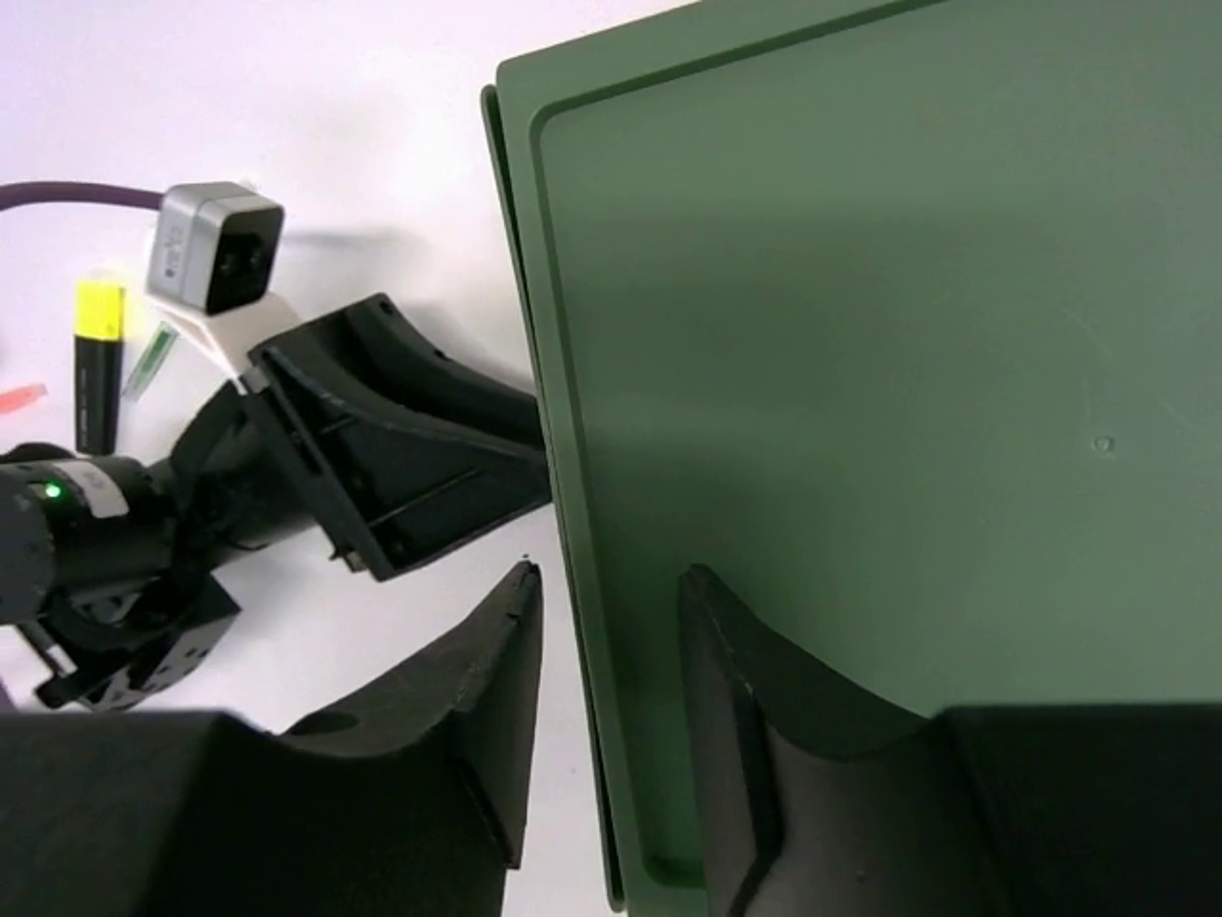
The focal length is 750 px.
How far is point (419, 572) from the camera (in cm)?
41.6
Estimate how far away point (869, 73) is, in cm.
12.5
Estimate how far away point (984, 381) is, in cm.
12.7
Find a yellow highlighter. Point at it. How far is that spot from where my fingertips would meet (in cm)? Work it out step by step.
Where the fingertips would meet: pixel (610, 577), depth ≈ 14.9 cm
Yellow highlighter: pixel (100, 297), depth ≈ 44.4 cm
Ahead = object depth − fingertip depth = 44.4 − 14.9 = 29.5 cm
Right of the fingertips ≈ -31.1 cm
Down from the fingertips ≈ -12.4 cm
Straight-line distance = √(ahead² + right² + down²) = √(29.5² + (-31.1)² + (-12.4)²) = 44.6 cm
